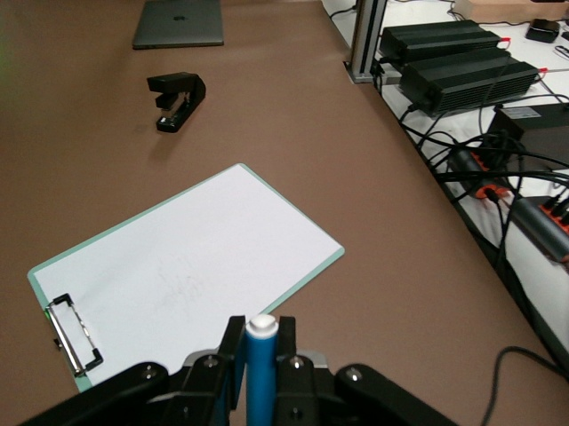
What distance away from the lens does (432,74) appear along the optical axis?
651mm

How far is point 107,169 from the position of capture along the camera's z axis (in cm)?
52.1

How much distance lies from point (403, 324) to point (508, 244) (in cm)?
20.5

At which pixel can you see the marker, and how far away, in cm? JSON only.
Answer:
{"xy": [261, 373], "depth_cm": 14.0}

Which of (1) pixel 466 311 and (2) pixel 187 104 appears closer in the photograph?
(1) pixel 466 311

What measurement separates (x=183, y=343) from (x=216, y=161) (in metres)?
0.290

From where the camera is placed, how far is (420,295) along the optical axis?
39.2 centimetres

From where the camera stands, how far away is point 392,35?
779 mm

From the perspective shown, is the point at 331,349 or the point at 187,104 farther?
the point at 187,104

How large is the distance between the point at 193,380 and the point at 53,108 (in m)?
0.700

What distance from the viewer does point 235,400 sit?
0.129 metres

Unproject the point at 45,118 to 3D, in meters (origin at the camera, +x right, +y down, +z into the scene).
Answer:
(-0.429, -0.172, 0.607)

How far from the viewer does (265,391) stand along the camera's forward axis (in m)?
0.142

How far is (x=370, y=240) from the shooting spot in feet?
1.458

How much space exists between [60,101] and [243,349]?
2.297ft

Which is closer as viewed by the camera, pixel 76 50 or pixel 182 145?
pixel 182 145

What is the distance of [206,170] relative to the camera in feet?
1.721

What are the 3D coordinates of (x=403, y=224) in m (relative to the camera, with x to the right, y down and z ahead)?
(0.157, 0.013, 0.464)
